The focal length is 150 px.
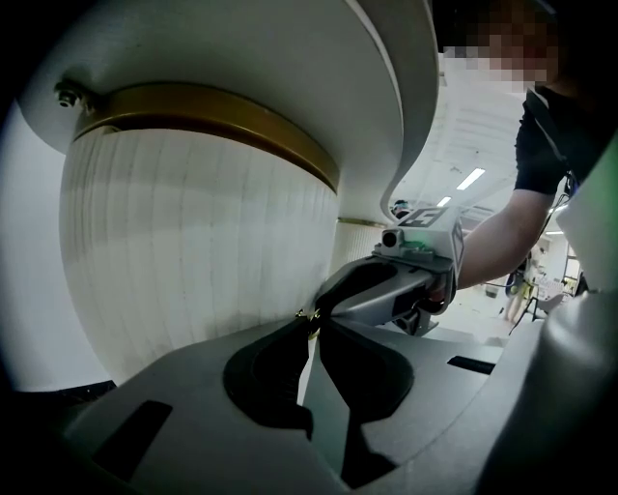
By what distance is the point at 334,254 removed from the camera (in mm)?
736

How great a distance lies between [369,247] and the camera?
695 millimetres

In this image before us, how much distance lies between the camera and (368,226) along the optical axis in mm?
694

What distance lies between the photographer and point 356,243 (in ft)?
2.28
